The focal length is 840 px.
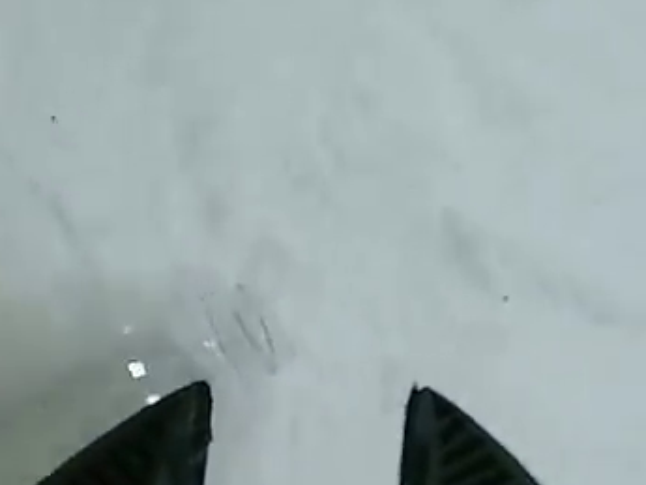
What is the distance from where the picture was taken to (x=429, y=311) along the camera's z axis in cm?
20.2

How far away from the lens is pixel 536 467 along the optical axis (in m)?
0.20

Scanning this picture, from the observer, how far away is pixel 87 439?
0.20 meters

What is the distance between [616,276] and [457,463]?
0.337 feet

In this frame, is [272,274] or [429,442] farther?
[272,274]

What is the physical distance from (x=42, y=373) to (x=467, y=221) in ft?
0.36

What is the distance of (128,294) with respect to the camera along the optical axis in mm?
203

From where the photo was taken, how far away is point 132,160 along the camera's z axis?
20.7 cm

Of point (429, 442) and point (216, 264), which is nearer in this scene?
point (429, 442)

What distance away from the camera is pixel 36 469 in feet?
0.65

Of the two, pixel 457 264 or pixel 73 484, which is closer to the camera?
pixel 73 484

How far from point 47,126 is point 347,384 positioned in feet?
0.32

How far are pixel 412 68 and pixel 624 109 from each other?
0.05m

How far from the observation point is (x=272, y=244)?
20.4 centimetres

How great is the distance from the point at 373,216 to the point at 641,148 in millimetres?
64

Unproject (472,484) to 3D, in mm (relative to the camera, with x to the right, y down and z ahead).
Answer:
(20, 32, 112)

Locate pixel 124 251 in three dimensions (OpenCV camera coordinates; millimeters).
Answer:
(-48, 2, 204)

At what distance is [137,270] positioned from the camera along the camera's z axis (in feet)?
0.67

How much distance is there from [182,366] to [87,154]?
0.06 meters

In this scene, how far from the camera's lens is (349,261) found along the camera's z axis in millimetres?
204

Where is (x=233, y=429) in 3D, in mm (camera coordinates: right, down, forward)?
(-22, 45, 199)
